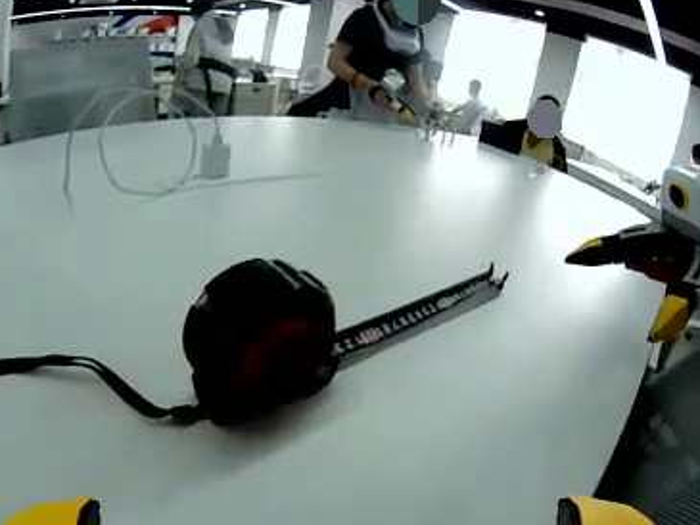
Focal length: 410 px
Q: In three-dimensional space, how far apart are pixel x=77, y=211 and pixel x=522, y=181? Report lengths in m.
A: 1.18
Q: How far from the camera would you say pixel x=522, y=181 is? Report lengths in m.
A: 1.19
Q: Tell me the distance from the viewpoint to pixel x=190, y=77. Report lengths in m.
A: 2.45
Q: What's the depth of pixel x=603, y=129 in this frame? Report lengths in m.
A: 4.43
Q: Depth estimate for pixel x=77, y=211, please. Report lengths in m.
A: 0.43
Q: Of pixel x=286, y=64 and pixel x=520, y=58, is the latter farther from the camera?
A: no
